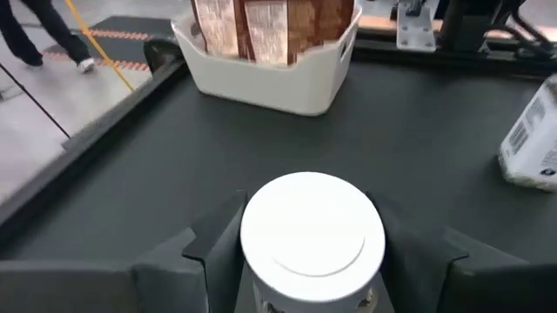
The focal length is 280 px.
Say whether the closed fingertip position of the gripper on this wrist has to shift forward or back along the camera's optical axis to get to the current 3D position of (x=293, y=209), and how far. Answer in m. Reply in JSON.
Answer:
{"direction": "back", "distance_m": 0.019}

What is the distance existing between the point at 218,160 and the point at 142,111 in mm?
132

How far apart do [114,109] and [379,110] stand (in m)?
0.299

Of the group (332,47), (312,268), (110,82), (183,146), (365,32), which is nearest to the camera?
(312,268)

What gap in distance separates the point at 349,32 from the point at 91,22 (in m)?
3.731

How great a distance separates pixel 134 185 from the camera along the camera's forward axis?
25.7 centimetres

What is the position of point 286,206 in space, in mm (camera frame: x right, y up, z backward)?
(2, -15, -91)

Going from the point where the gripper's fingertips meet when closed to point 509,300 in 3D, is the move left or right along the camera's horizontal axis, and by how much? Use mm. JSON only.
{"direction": "right", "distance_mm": 27}

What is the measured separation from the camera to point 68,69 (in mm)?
2306

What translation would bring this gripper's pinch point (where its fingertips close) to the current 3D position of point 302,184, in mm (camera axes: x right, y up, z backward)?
(-3, 10, 13)

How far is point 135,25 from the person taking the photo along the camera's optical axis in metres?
2.893

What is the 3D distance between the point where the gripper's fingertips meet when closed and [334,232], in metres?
0.026

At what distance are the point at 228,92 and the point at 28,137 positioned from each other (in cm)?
200.8

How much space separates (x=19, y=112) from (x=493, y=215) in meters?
2.597

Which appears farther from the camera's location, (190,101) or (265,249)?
(190,101)

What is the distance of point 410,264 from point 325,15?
268mm

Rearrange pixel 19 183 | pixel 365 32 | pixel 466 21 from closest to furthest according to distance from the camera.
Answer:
pixel 466 21 → pixel 365 32 → pixel 19 183

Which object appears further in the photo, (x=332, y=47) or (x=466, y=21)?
(x=466, y=21)

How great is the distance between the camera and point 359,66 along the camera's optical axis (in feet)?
1.277

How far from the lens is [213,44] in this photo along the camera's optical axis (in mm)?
315

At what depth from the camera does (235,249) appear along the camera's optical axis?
0.272 feet

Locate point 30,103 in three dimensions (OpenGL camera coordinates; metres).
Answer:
(-1.758, 0.394, -1.964)

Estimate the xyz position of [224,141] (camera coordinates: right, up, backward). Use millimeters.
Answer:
(-58, 19, -294)

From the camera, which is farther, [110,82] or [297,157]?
[110,82]

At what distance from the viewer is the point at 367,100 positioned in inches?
13.09

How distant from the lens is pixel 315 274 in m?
0.076

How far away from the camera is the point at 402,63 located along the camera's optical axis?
1.272 ft
